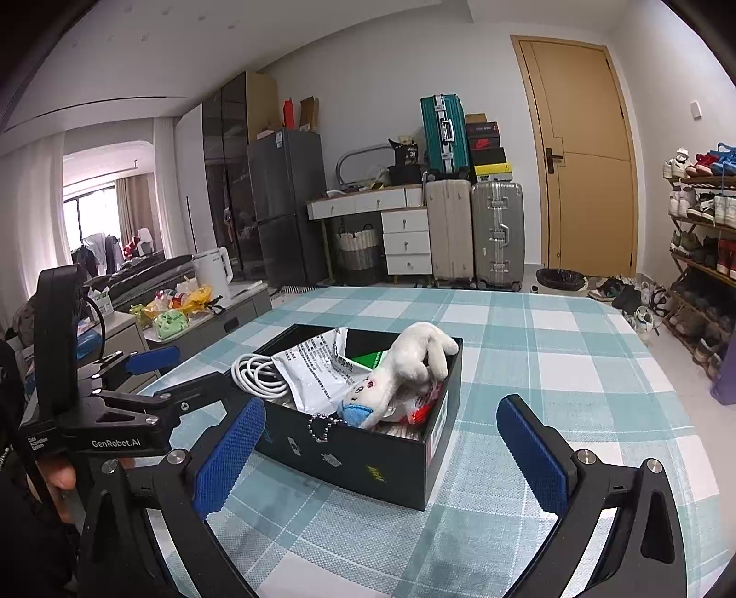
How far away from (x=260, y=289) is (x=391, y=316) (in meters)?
0.861

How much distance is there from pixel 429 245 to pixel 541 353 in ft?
5.511

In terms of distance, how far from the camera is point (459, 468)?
0.187m

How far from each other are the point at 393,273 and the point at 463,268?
53.3cm

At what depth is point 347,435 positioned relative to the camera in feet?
0.484

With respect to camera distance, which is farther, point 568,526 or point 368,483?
point 368,483

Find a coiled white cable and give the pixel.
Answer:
(257, 373)

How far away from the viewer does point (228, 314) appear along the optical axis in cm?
96.9

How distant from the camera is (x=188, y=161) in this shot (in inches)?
92.93

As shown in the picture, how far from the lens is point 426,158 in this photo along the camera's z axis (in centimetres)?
177.5

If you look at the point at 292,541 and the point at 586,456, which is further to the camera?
the point at 292,541

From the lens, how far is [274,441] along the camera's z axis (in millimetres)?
190

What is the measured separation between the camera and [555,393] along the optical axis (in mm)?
241

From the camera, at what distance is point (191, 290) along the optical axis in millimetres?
970

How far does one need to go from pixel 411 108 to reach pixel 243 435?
254.5 centimetres

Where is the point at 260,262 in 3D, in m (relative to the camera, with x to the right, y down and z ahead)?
(-1.227, -0.578, 2.647)

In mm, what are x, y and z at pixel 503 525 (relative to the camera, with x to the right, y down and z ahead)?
(79, 132, 133)

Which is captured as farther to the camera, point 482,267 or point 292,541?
point 482,267
